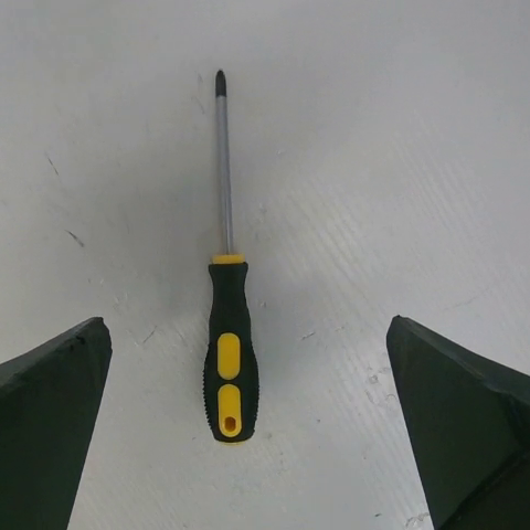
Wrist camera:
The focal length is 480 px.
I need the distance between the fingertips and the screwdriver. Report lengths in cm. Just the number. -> 10.5
